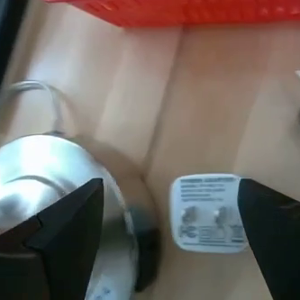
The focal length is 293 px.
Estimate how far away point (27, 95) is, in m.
0.219
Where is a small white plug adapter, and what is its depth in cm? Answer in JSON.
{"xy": [208, 212], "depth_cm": 12.6}
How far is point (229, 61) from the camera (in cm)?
16.6
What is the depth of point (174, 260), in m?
0.166
